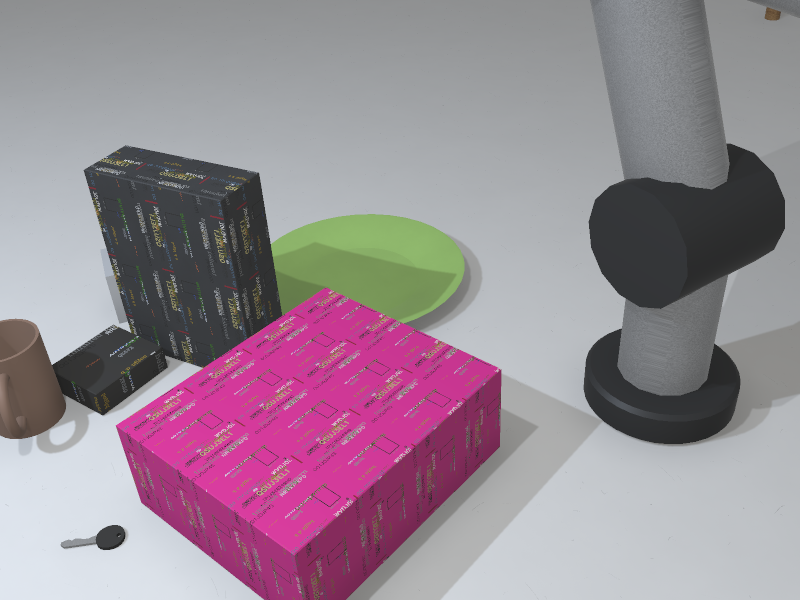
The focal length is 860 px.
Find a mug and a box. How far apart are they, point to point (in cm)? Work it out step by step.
Mug: pixel (26, 382), depth ≈ 78.3 cm
Box: pixel (109, 368), depth ≈ 84.6 cm
Difference across the image ≈ 5.5 cm
Depth difference = 84.6 − 78.3 = 6.3 cm
Straight-line distance = √(difference across the image² + depth difference²) = √(5.5² + 6.3²) = 8.4 cm
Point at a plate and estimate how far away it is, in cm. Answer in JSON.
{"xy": [369, 264], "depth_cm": 102.1}
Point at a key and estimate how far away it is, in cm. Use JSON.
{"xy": [101, 539], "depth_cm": 70.3}
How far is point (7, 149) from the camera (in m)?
1.358
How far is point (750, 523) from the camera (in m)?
0.687
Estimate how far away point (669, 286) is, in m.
0.666
